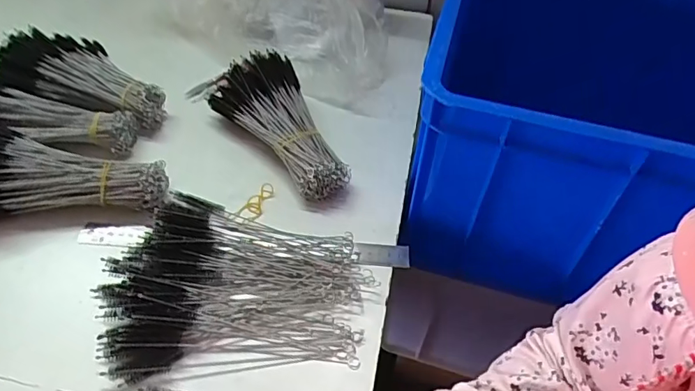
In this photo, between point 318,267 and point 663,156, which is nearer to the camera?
point 663,156

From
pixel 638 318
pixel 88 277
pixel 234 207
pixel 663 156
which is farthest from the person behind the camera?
pixel 234 207

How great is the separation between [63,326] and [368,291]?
0.882ft

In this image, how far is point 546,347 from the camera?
0.346m

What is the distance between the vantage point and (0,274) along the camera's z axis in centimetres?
47.1

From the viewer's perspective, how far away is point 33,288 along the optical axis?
46.4 centimetres

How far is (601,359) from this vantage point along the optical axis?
0.307 meters

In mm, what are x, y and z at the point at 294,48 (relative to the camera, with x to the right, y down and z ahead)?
(-73, -204, 699)

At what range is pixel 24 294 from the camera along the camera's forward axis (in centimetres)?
45.9

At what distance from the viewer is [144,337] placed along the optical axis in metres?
0.415

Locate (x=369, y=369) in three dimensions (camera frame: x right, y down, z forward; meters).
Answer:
(0.019, 0.148, 0.429)

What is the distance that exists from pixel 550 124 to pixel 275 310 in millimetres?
285

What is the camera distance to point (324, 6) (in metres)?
0.666

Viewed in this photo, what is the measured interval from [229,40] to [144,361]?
45.7cm

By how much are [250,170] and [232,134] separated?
2.86 inches

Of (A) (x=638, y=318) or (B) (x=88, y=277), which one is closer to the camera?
(A) (x=638, y=318)

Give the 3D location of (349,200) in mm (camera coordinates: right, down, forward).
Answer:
(2, 5, 563)

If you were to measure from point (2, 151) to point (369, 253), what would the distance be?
0.374 m

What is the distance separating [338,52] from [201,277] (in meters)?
0.354

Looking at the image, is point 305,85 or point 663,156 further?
point 305,85

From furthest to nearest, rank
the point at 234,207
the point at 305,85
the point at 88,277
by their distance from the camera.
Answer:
the point at 305,85
the point at 234,207
the point at 88,277

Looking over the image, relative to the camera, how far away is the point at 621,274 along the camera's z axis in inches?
11.57

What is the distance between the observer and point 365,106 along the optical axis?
67.7 cm
